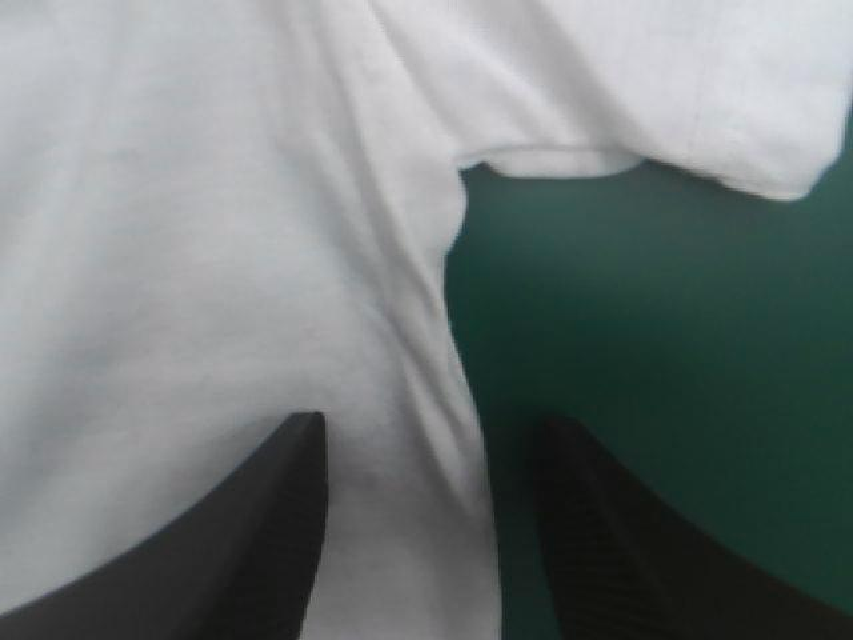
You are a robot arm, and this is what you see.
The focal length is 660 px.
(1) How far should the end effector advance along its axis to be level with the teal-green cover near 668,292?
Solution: Only counting the approach direction, the teal-green cover near 668,292 is forward of the fingertip plane by 1.3 centimeters.
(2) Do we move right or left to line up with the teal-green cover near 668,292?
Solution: To center on the teal-green cover near 668,292, the arm must translate right.
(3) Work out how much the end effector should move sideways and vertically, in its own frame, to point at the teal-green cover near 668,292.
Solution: In the gripper's own frame, pointing the fingers straight at the teal-green cover near 668,292 calls for a shift of 4.4 centimeters right and 2.9 centimeters up.
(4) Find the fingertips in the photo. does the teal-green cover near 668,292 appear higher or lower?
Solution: The teal-green cover near 668,292 is higher in the photo.
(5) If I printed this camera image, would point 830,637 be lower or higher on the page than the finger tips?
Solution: Point 830,637 is lower in the camera image.
